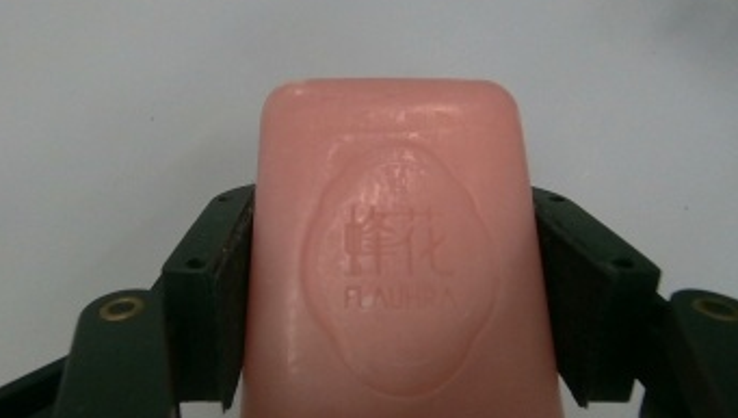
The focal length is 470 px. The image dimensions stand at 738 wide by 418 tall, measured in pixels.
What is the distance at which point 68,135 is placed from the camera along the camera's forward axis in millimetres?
147

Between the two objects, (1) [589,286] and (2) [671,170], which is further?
(2) [671,170]

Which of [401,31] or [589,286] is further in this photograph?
[401,31]

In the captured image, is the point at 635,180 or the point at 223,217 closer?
the point at 223,217

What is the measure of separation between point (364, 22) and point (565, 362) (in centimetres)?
13.3

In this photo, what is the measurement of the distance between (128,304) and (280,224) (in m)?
0.03

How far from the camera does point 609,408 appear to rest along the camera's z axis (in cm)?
12.0

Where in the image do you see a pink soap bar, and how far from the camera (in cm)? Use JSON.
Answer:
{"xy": [397, 282], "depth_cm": 7.7}

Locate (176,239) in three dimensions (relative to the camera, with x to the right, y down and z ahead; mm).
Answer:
(-57, 9, 136)

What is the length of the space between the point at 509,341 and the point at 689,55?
15.0 cm

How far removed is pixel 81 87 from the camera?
15.4cm

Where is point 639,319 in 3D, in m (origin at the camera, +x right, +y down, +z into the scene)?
(0.040, 0.016, 0.073)

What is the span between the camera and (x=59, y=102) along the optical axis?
0.497ft

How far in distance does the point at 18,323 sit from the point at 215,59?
102mm

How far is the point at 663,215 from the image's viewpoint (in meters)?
0.15

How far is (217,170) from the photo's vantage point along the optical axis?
0.14 m

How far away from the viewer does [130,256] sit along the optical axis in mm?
134

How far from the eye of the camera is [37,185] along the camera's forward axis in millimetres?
140
